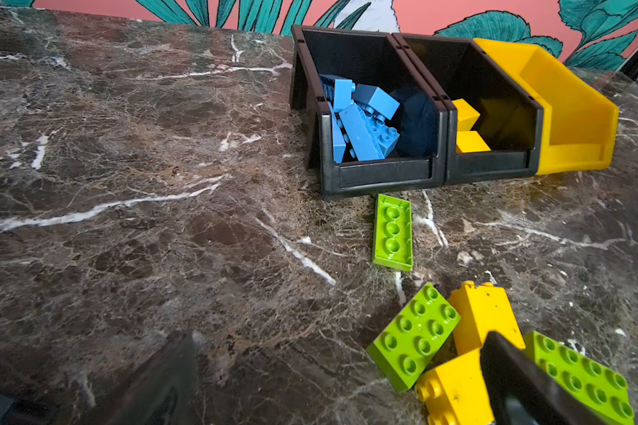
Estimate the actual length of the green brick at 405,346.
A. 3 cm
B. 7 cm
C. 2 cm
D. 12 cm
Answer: B
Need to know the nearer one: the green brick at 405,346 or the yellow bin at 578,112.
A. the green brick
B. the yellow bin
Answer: A
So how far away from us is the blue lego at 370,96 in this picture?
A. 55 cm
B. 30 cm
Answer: B
